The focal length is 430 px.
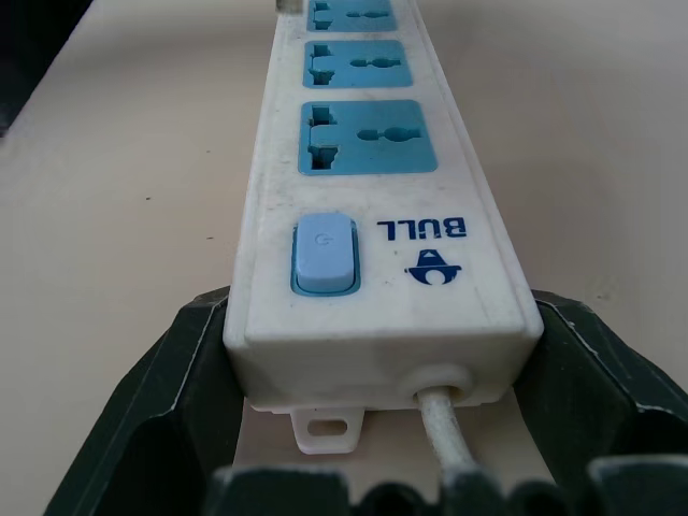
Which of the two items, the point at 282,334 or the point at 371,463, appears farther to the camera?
the point at 371,463

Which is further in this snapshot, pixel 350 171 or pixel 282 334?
pixel 350 171

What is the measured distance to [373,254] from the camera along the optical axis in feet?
0.262

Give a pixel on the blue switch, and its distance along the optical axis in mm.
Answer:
(323, 251), 76 mm

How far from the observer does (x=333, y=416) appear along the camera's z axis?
0.088 metres

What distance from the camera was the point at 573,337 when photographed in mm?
67

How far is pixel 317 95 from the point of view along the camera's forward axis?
11.7 cm

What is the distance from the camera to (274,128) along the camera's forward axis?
108 mm

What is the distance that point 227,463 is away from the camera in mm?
72

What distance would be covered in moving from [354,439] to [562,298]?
0.052m

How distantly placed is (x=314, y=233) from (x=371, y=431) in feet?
0.172

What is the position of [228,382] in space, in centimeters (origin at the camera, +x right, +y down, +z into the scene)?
(-1.9, 2.2, 7.4)

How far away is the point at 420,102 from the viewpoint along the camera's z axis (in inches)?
4.50

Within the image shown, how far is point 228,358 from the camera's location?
0.074 metres

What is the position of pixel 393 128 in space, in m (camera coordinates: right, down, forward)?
(0.014, -0.032, 0.106)

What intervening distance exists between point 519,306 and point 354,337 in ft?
0.095

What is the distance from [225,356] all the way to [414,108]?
0.259 ft
